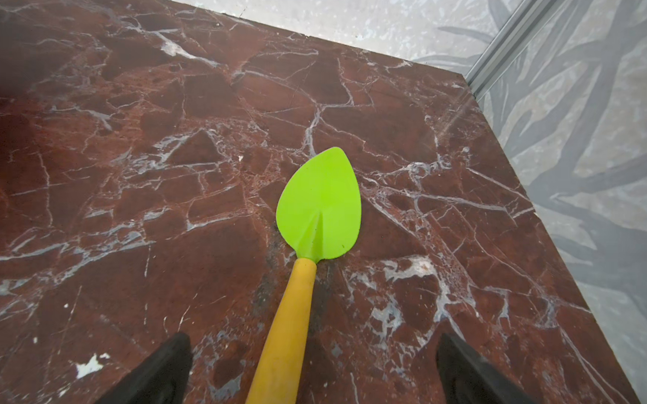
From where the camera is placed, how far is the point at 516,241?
27.4 cm

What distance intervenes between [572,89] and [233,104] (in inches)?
16.82

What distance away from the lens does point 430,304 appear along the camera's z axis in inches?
8.29

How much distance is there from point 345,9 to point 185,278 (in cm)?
40.6

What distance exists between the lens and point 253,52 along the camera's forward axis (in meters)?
0.318

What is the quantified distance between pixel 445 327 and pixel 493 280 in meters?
0.075

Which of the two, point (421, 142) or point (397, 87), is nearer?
point (421, 142)

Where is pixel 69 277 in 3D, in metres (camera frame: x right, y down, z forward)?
(-0.160, 0.044, 0.150)

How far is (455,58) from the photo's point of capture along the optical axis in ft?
1.463

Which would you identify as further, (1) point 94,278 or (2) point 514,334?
(2) point 514,334

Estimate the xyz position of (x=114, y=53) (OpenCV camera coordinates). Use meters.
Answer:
(-0.220, -0.147, 0.252)

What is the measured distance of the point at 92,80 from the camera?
228mm

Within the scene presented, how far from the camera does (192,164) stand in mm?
214

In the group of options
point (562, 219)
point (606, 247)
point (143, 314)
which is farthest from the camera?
point (562, 219)

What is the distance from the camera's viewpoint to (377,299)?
200 mm

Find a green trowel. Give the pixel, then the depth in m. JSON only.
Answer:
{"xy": [319, 204], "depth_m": 0.219}

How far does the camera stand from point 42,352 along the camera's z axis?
13.0cm

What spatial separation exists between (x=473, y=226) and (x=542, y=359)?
0.113 meters
